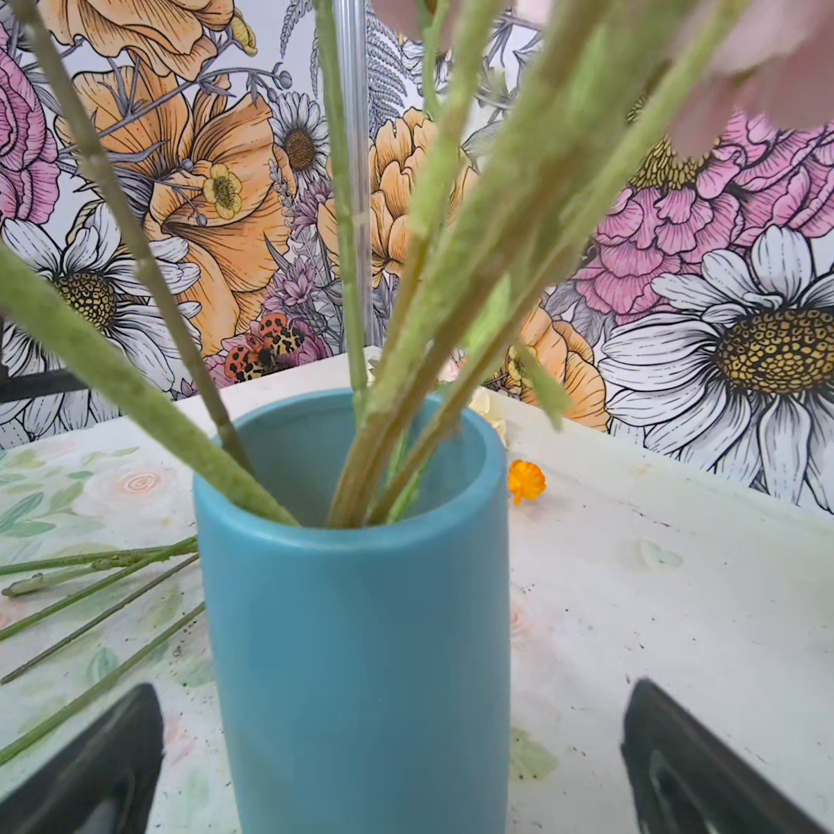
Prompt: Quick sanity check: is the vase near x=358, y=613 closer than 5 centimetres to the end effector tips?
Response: yep

